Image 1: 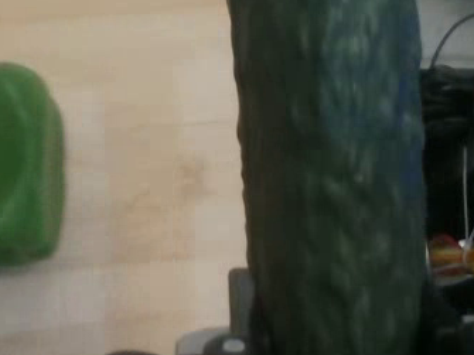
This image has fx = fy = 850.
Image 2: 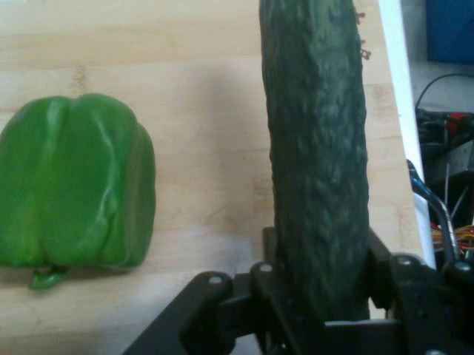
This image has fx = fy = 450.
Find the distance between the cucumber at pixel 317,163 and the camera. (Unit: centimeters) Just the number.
14.0
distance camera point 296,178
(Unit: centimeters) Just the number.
14.4
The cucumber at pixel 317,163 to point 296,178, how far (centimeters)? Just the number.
0.9
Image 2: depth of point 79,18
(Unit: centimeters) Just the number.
26.1
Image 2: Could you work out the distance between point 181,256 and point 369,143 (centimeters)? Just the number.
12.3
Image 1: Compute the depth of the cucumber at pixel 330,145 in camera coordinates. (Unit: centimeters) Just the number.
14.0
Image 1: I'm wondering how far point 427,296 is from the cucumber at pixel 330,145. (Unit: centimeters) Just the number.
3.7
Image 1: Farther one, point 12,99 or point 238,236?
point 238,236
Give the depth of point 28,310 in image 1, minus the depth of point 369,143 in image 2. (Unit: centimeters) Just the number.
11.4
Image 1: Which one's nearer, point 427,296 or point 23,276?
point 427,296
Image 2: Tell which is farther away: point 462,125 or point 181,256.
point 462,125
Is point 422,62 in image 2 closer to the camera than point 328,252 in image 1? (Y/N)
N
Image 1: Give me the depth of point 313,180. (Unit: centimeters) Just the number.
14.2
